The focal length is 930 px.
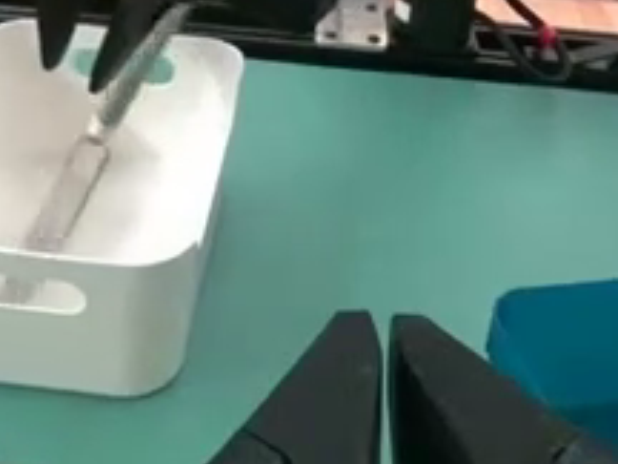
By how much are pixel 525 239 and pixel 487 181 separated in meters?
0.056

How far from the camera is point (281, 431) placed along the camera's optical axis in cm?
7.5

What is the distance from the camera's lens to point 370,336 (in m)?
0.099

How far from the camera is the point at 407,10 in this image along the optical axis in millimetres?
648

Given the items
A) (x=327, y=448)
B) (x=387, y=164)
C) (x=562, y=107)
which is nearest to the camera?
(x=327, y=448)

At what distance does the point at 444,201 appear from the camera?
541 millimetres

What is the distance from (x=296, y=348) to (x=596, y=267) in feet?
0.585

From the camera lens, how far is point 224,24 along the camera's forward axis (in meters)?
0.691

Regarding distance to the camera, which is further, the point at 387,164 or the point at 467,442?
the point at 387,164

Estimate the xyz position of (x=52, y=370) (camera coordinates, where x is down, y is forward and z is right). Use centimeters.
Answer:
(5.8, 39.3, -10.8)

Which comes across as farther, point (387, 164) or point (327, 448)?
point (387, 164)

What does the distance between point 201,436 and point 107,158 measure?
7.80 inches

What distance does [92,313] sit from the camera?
368 millimetres

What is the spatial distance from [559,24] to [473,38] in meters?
0.088

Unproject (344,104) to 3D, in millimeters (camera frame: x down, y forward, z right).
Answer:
(-85, 617, 24)

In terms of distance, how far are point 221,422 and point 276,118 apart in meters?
0.248

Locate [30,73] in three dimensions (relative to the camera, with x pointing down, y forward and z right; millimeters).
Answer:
(-87, 500, -152)

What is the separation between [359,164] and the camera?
1.846 feet

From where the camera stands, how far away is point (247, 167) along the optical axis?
0.550m

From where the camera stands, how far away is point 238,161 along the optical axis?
0.555m

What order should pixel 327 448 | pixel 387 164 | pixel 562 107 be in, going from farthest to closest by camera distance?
1. pixel 562 107
2. pixel 387 164
3. pixel 327 448

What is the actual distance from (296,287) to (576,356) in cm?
14.1
